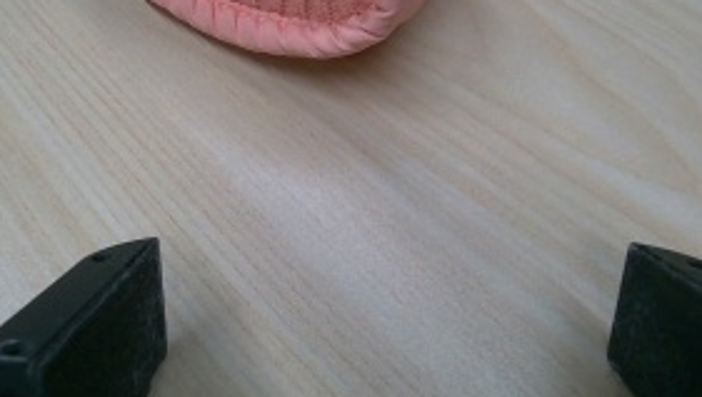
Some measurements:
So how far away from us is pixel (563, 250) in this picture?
~11.3 cm.

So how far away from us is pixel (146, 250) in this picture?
~7.7 cm.

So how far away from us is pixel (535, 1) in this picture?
~15.2 cm.

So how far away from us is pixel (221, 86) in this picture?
~13.3 cm.

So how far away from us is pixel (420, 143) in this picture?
~12.6 cm.

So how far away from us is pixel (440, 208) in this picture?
~11.7 cm.

